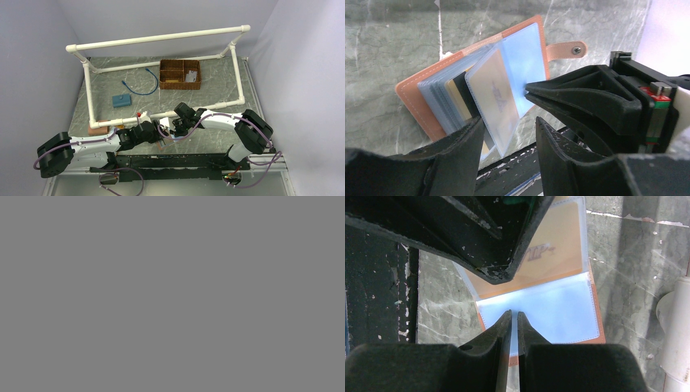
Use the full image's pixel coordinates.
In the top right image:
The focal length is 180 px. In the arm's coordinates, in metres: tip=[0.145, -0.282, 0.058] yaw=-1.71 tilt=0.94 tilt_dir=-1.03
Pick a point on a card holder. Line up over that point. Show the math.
Card holder: at (414, 92)
Going straight down, the gripper lands at: (493, 112)
Gap right in the picture ~ -0.056 m
Gap up in the picture ~ 0.027 m
Picture right, in the arm's axes = (cos(yaw), sin(yaw)) = (cos(-1.71), sin(-1.71)) = (-0.139, -0.990)
Picture up, in the arm's axes = (-sin(yaw), cos(yaw)) = (0.990, -0.139)
Move = gap right * picture right + gap up * picture up = -0.056 * (-0.139, -0.990) + 0.027 * (0.990, -0.139) = (0.035, 0.052) m
New position = tip + move = (0.145, -0.282) + (0.035, 0.052) = (0.180, -0.230) m
Distance to move = sqrt(0.035**2 + 0.052**2) = 0.063 m
Already lined up (within 0.02 m)? 0.063 >= 0.02, so no
